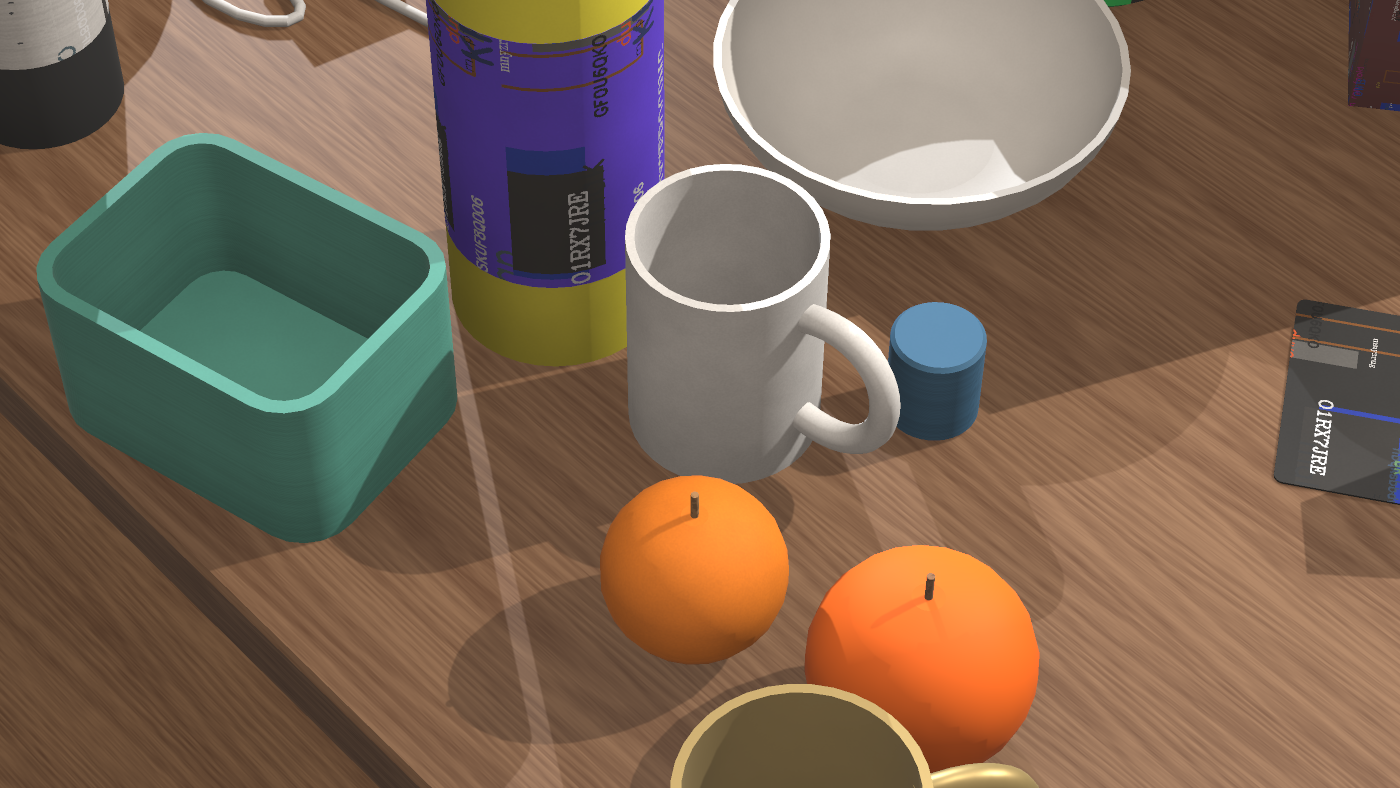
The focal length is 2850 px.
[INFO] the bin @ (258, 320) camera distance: 1001 mm
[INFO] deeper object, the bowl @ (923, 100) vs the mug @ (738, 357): the bowl
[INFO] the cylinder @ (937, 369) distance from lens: 943 mm
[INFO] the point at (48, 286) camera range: 925 mm
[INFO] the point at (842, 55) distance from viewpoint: 1085 mm
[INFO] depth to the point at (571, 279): 959 mm
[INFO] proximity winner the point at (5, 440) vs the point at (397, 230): the point at (397, 230)
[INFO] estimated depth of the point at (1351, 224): 1039 mm
